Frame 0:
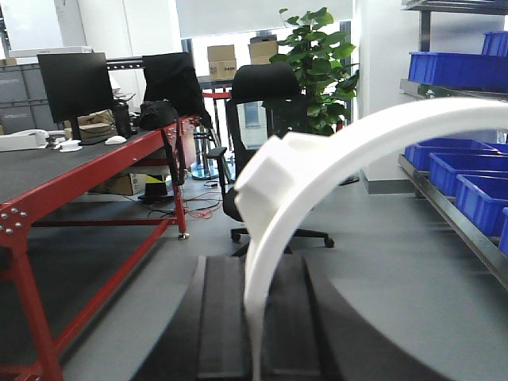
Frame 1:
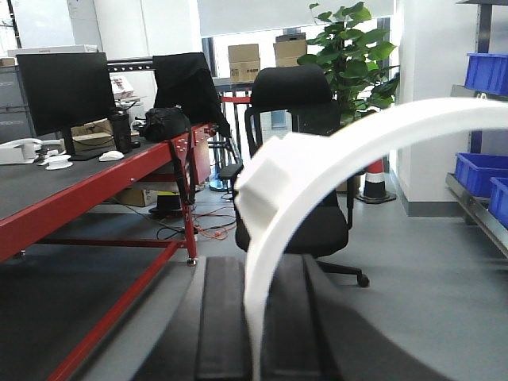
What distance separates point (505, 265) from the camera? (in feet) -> ~6 feet
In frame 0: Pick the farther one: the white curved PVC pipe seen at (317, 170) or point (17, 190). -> point (17, 190)
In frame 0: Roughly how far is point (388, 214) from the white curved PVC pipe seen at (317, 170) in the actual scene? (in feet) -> ~9 feet
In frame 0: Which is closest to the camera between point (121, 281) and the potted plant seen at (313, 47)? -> point (121, 281)
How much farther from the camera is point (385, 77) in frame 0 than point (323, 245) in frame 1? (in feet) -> 4 feet
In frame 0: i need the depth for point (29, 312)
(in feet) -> ~4 feet
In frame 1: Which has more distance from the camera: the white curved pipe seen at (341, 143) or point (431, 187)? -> point (431, 187)
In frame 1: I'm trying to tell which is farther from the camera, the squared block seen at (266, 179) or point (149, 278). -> point (149, 278)
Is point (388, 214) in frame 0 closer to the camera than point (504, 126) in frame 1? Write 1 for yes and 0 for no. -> 0
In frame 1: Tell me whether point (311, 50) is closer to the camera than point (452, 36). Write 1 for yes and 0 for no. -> 0
